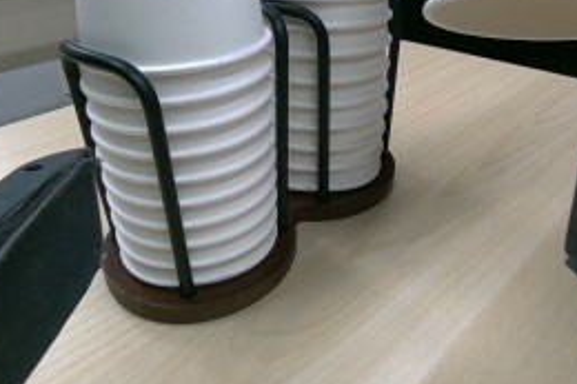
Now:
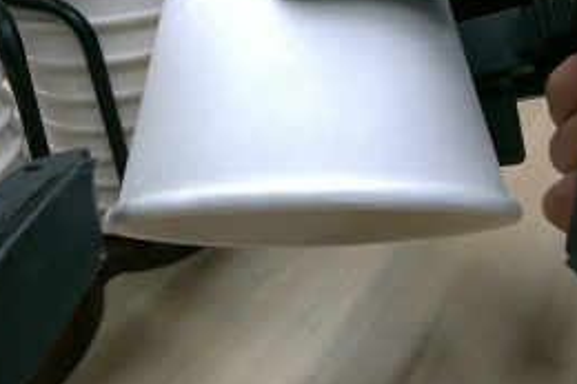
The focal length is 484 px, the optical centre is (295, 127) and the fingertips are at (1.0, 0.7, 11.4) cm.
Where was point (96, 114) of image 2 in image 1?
[315, 96]
